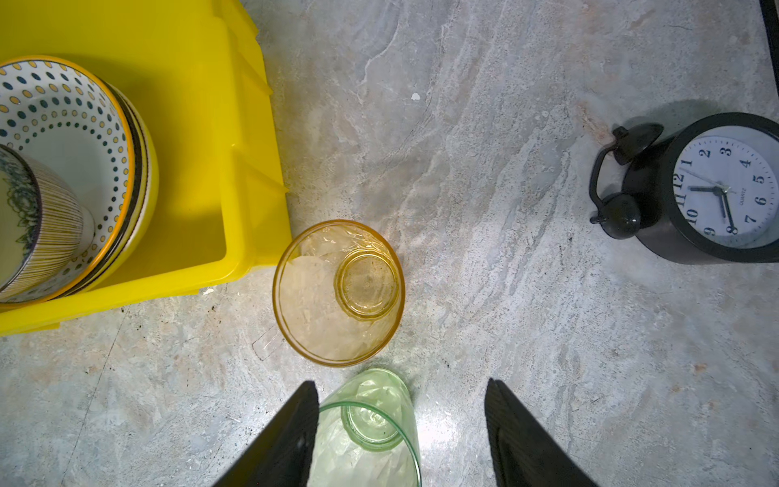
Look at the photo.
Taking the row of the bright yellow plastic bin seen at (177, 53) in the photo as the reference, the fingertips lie below it.
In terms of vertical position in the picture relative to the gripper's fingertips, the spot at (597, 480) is further down.
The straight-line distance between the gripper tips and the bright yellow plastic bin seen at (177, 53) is 36 cm.
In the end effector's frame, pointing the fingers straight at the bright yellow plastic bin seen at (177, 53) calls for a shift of 22 cm to the left and 12 cm up.
